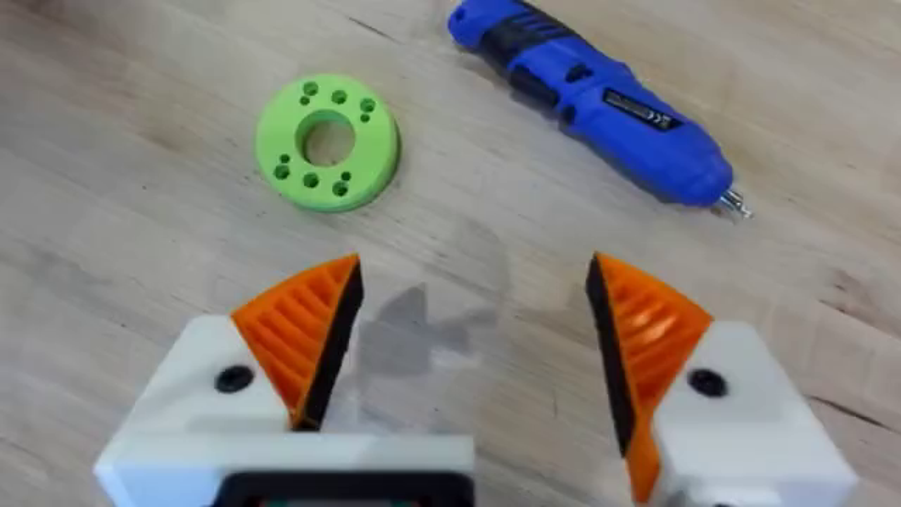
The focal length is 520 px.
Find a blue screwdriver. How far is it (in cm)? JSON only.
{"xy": [591, 103], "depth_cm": 31.5}
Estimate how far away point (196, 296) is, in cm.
33.2
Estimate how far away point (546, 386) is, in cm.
32.8
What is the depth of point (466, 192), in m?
0.34
